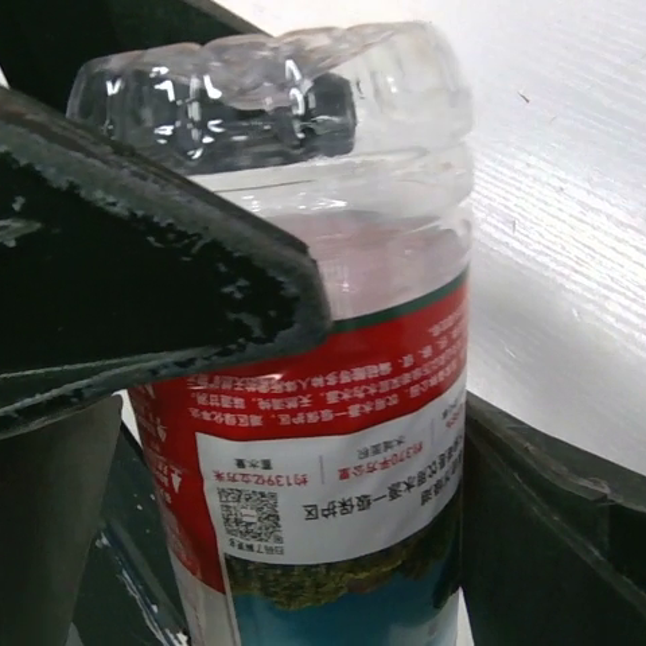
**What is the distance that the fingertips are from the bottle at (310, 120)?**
3.1 in.

